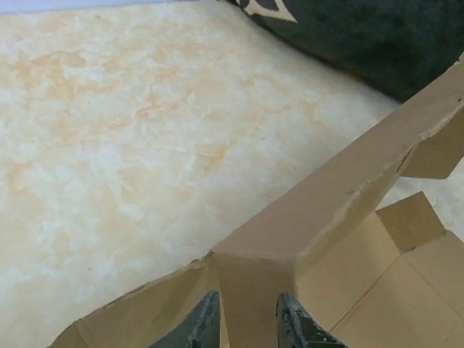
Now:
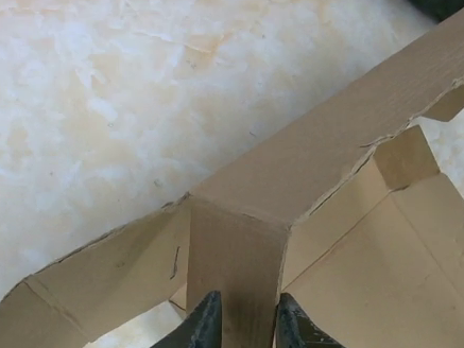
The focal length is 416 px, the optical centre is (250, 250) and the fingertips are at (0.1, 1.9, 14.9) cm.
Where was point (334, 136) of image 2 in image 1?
[326, 190]
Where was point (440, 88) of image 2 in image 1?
[409, 142]
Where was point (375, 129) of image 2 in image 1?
[358, 179]
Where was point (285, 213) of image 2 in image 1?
[290, 251]
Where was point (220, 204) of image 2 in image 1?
[237, 253]
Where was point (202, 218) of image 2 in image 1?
[225, 269]
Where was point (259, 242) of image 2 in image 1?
[273, 277]
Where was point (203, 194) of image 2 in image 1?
[223, 250]
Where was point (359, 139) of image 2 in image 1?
[346, 188]
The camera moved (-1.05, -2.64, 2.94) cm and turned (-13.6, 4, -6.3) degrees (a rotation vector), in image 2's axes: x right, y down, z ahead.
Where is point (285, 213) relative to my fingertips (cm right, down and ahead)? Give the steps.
In image 1: (290, 251)
Lens distortion: small
Corrected for the turn = (290, 251) rotated by (13.6, -4, 6.3) degrees = (267, 154)
Disparity in y = 154 - 213 = -59 px
Pixels from centre = 154 - 250 = -96 px
Depth = (focal length · move down - pixels from centre · move ahead) / disparity = (416 · (-2.64) - (-96) · 2.94) / (-59) = (-1098.24 - (-282.24)) / (-59) = -816 / (-59) = 13.8 cm
Right of the camera = (x - centre x) · depth / focal length = (285 - 250) · 13.8 / 416 = 1.2 cm
Down from the camera = (y - centre y) · depth / focal length = (213 - 250) · 13.8 / 416 = -1.2 cm
From the fingertips = (right, down, depth) - fingertips = (1.2, -1.2, 13.8) - (0.1, 1.9, 14.9) = (1.1, -3.1, -1.1) cm
Between the fingers? no
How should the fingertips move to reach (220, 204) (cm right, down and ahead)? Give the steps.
In image 1: (237, 253)
Lens distortion: small
Corrected for the turn = (237, 253) rotated by (13.6, -4, 6.3) degrees = (212, 149)
Disparity in y = 149 - 204 = -55 px
Pixels from centre = 149 - 250 = -101 px
Depth = (focal length · move down - pixels from centre · move ahead) / disparity = (416 · (-2.64) - (-101) · 2.94) / (-55) = (-1098.24 - (-296.94)) / (-55) = -801.3 / (-55) = 14.6 cm
Right of the camera = (x - centre x) · depth / focal length = (220 - 250) · 14.6 / 416 = -1.1 cm
Down from the camera = (y - centre y) · depth / focal length = (204 - 250) · 14.6 / 416 = -1.6 cm
From the fingertips = (right, down, depth) - fingertips = (-1.1, -1.6, 14.6) - (0.1, 1.9, 14.9) = (-1.2, -3.5, -0.3) cm
Between the fingers? no
